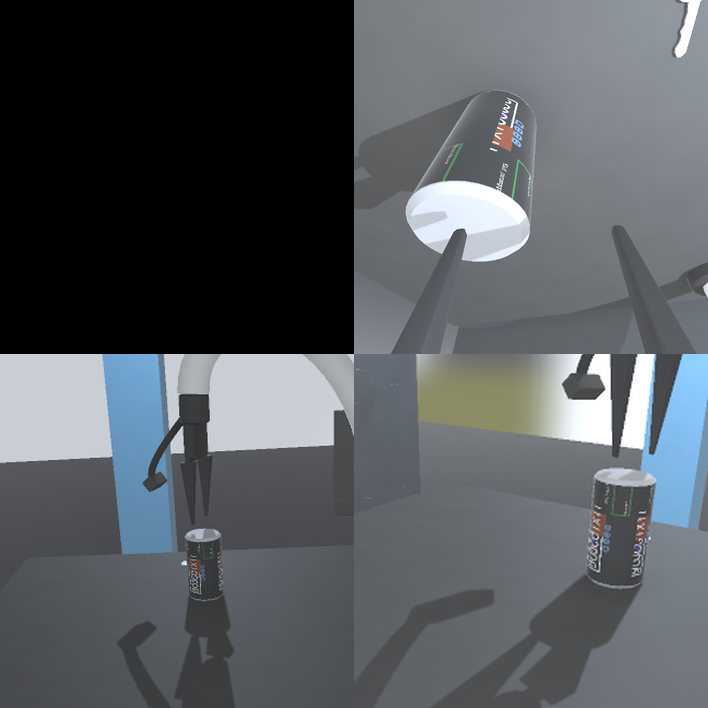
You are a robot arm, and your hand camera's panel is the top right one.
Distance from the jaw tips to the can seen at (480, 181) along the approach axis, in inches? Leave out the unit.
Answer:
0.8
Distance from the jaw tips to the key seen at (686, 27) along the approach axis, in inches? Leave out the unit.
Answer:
5.0
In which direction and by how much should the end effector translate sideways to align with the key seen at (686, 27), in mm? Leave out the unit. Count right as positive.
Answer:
105
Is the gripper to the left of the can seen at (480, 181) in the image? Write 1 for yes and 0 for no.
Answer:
0
